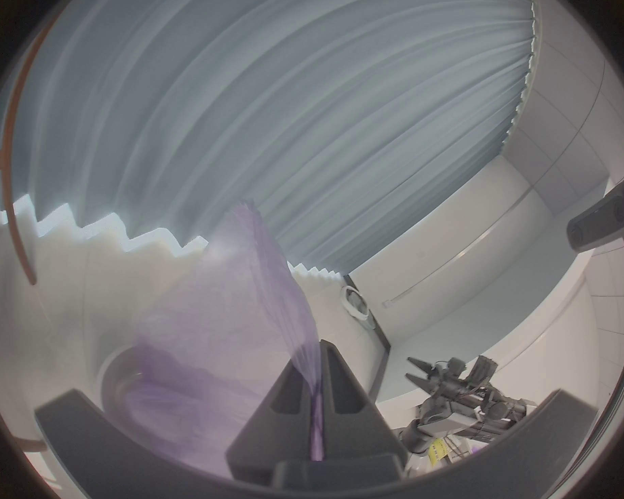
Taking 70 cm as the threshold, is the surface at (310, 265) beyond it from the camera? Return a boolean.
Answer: true
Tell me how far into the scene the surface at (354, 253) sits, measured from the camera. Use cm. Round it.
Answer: 165 cm
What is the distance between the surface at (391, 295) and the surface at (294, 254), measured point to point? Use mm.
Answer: 1373 mm
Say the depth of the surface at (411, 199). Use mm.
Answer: 1250 mm
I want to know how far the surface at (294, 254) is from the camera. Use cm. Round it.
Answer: 118 cm
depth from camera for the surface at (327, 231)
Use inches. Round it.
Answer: 44 in
